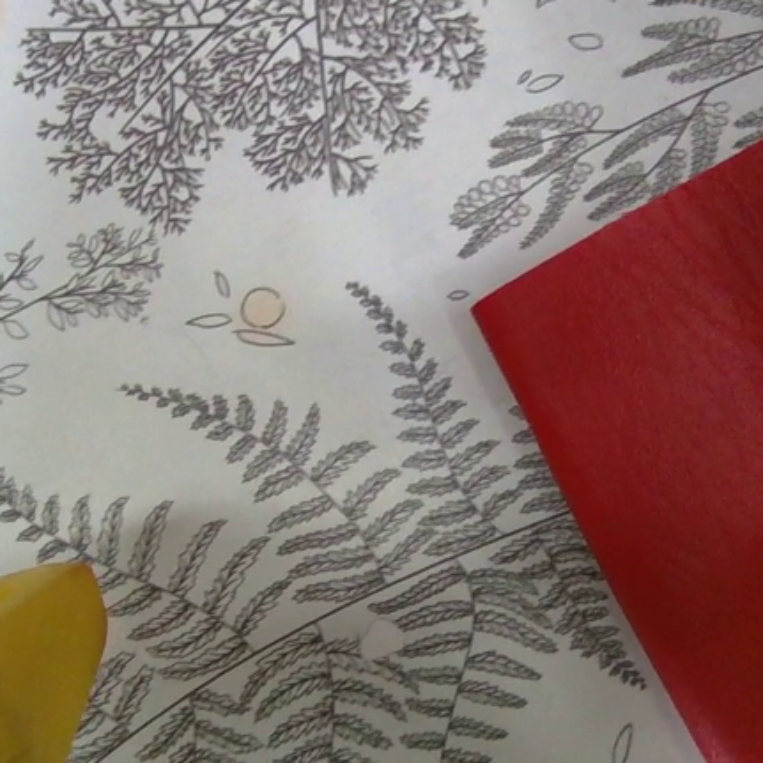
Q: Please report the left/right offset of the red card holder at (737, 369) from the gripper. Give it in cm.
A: Close to 4.1 cm right.
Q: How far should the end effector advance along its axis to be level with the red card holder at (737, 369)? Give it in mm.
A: Estimated 16 mm.
